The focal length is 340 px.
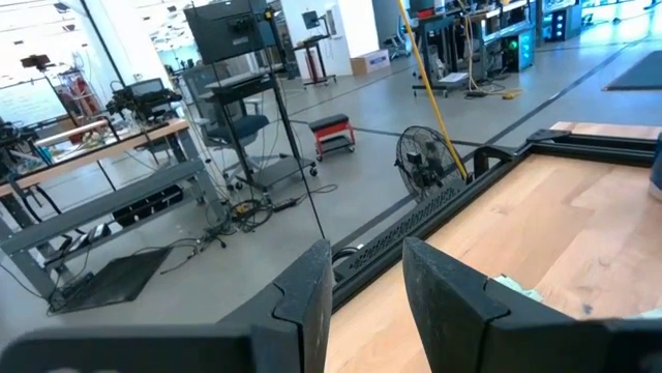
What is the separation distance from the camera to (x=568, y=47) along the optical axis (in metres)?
5.083

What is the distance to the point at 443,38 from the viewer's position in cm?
472.9

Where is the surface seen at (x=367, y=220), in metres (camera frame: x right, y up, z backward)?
(0.225, -0.201, -2.228)

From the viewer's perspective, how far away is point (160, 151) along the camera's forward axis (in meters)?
2.696

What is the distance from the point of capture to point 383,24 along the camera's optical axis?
20.673 feet

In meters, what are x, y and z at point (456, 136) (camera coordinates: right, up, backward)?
(1.160, 0.505, -3.155)

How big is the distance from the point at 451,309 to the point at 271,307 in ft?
0.125

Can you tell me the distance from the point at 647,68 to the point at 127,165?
5.465m

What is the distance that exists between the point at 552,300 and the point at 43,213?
3.222 meters

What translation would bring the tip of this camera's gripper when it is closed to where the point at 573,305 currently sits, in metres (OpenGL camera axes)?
(0.245, -0.103, -0.243)

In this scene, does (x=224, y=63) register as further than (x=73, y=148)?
Yes

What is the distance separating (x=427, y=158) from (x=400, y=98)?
10.697 ft

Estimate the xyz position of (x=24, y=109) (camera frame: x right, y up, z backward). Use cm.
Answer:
(-307.2, 79.8, -329.3)

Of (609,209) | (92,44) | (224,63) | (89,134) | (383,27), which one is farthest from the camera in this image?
(383,27)

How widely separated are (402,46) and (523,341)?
7.071 metres

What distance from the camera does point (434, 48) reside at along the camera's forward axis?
4881 mm

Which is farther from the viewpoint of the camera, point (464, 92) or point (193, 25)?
point (464, 92)

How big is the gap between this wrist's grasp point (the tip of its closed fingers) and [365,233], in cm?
201.1

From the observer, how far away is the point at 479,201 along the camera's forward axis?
56.6 centimetres

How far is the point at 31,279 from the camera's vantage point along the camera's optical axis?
210.8 centimetres

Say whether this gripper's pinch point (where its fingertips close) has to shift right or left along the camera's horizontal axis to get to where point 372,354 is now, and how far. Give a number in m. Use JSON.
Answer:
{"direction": "right", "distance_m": 0.032}

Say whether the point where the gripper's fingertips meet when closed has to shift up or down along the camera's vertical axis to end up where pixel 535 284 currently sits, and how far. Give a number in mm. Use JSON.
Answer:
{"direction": "down", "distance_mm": 91}

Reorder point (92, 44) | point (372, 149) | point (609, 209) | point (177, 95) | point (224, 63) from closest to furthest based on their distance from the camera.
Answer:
point (609, 209), point (177, 95), point (224, 63), point (372, 149), point (92, 44)

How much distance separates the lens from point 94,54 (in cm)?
384.4

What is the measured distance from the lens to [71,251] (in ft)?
7.609

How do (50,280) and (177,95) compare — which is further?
(177,95)

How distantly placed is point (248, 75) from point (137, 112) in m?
0.884
